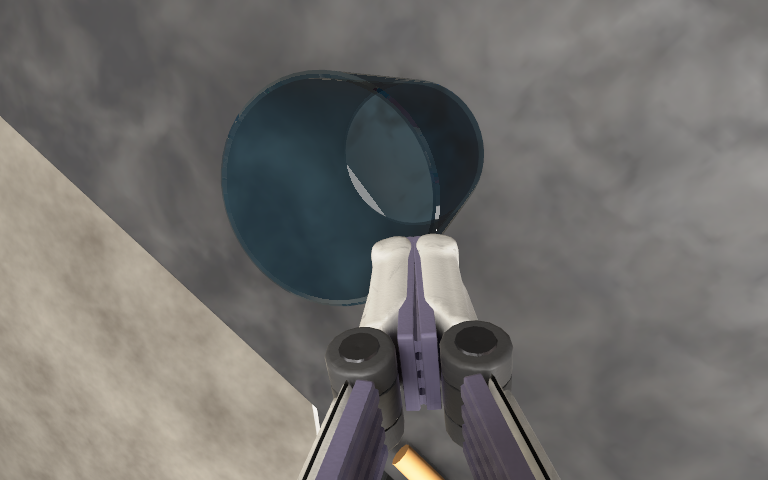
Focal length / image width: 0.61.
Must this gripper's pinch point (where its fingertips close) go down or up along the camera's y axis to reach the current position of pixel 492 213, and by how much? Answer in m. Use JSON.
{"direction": "up", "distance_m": 0.030}

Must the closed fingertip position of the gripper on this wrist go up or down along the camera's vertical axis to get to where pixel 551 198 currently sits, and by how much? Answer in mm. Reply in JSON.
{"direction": "up", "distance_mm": 37}

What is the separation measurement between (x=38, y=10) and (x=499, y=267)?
1.038 feet

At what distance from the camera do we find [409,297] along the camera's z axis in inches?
4.54

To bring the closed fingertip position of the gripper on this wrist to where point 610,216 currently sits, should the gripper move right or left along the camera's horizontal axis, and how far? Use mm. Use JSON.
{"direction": "right", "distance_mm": 102}

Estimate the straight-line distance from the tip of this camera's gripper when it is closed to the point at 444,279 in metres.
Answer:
0.018

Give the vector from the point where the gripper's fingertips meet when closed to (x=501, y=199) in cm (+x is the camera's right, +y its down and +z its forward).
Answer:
(5.1, -3.7, 11.2)

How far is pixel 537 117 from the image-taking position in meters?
0.229

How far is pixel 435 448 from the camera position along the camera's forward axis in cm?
31.6

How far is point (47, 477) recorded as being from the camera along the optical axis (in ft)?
7.428

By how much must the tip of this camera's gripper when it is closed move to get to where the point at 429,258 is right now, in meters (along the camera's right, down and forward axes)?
(0.003, -0.011, -0.007)

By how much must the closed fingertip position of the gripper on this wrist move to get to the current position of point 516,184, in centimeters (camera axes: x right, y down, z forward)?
(5.8, -4.4, 10.8)

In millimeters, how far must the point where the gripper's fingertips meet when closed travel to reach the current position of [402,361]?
31

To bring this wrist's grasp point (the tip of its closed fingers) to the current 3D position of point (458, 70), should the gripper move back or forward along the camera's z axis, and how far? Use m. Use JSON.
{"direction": "forward", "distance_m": 0.097}

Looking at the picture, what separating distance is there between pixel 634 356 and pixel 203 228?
266 mm

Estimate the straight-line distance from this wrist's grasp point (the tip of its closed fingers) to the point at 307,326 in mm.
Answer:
192

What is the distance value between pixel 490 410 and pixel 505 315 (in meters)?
0.192

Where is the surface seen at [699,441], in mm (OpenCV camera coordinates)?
(172, 110, 260)

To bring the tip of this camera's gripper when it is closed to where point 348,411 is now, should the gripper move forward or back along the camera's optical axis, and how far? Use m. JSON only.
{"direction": "back", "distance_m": 0.048}

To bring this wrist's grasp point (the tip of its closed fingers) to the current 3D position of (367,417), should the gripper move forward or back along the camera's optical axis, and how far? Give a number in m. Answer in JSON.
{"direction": "back", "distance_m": 0.047}
